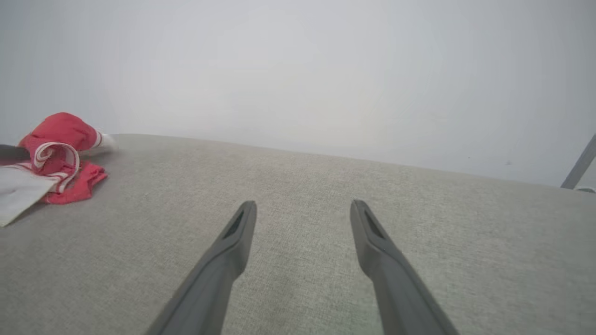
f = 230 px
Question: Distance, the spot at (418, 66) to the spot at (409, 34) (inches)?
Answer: 2.1 in

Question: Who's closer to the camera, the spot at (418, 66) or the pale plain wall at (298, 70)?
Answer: the spot at (418, 66)

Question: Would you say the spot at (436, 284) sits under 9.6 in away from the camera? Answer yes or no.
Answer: yes

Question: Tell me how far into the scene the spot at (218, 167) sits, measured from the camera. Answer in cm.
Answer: 31.6 cm

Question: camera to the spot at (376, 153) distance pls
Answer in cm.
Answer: 48.0 cm

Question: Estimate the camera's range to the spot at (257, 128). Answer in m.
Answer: 0.544 m

